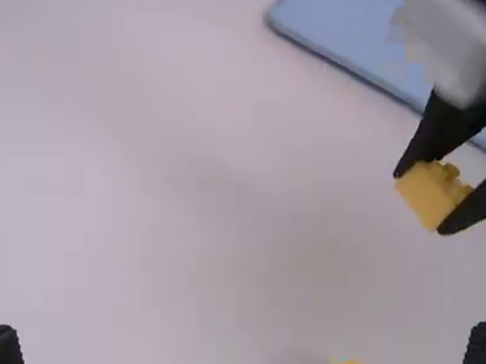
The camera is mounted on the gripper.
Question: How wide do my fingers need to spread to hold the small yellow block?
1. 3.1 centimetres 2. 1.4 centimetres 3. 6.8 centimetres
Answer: 1

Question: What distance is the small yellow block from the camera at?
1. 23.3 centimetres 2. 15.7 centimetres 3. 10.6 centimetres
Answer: 1

